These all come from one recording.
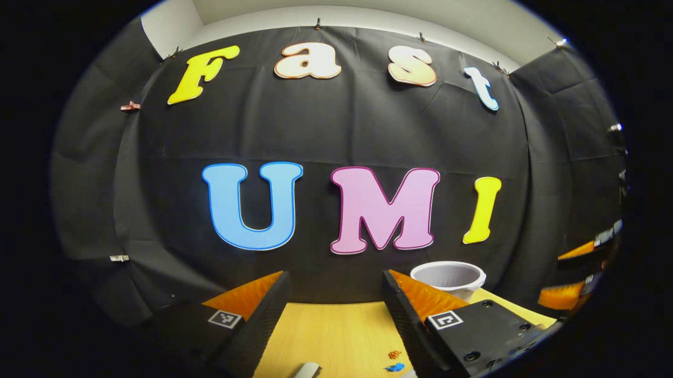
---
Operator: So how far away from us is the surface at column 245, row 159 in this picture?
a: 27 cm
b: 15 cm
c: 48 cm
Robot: c
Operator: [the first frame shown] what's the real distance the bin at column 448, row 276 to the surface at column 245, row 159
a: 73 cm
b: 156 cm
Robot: a
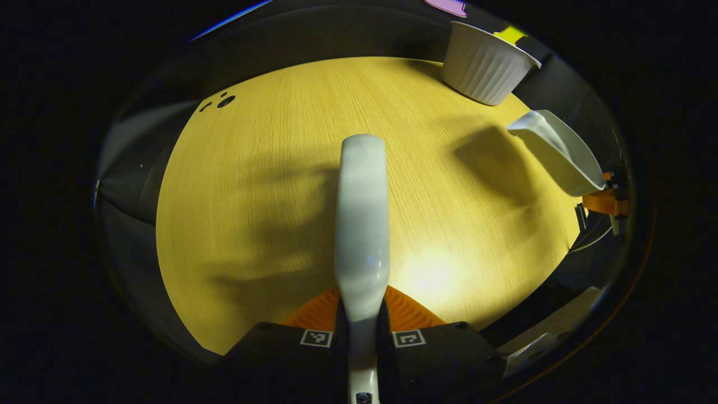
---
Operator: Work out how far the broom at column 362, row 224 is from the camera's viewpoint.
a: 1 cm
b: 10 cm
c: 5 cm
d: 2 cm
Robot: b
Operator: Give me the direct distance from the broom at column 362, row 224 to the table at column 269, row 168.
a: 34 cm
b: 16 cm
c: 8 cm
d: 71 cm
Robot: b
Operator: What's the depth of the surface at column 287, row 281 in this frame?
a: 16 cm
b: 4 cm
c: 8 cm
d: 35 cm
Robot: a
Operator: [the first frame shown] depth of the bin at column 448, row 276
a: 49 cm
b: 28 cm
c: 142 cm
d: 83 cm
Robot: a
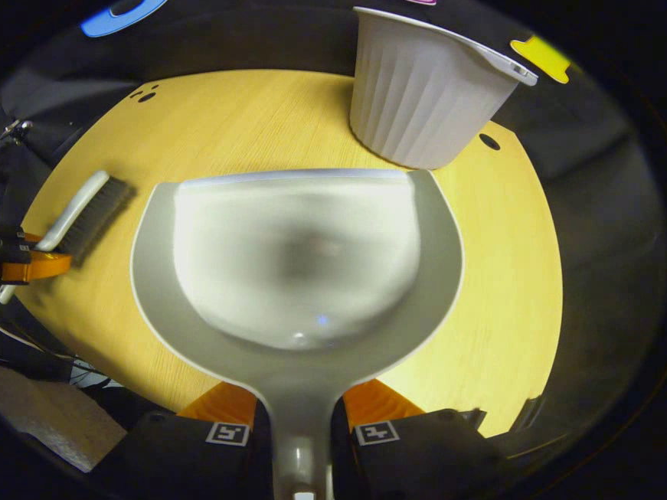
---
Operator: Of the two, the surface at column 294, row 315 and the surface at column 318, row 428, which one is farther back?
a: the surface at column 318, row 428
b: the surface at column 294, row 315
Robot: b
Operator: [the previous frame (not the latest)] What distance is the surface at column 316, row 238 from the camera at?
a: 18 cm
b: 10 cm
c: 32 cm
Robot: a
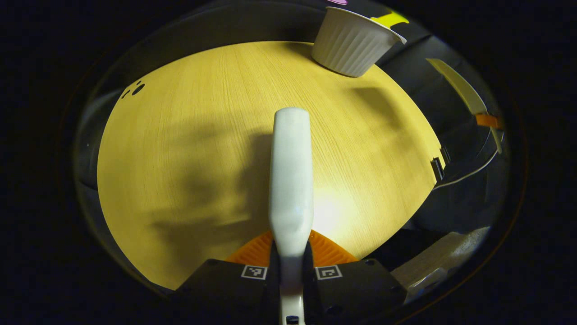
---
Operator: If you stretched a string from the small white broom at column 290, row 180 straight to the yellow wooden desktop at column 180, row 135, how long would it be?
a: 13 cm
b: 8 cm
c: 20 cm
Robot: c
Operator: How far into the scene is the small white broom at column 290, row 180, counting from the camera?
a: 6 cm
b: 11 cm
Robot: b
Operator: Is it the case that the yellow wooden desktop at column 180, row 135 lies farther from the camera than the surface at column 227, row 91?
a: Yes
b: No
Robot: b
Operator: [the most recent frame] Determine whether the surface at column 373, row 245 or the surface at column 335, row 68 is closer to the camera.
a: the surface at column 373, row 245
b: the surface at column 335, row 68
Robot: a
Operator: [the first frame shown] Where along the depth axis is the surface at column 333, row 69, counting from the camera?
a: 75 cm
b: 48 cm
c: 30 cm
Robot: b
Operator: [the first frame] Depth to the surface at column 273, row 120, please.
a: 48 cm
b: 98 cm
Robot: a
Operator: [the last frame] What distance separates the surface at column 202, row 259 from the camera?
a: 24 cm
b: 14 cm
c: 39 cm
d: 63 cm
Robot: b
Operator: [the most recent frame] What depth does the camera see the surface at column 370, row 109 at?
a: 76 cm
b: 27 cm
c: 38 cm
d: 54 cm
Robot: b
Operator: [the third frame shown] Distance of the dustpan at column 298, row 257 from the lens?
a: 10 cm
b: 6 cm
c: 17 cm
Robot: c
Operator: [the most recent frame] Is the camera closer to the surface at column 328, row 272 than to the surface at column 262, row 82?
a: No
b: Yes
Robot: b
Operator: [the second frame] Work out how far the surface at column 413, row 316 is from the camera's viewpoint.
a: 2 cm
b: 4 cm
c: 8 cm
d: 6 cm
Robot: c
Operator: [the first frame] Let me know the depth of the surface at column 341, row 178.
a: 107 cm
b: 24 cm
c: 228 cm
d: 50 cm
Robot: d
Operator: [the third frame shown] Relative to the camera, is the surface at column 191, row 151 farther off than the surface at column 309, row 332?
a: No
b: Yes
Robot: b
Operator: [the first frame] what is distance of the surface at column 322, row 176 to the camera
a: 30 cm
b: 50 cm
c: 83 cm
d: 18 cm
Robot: b
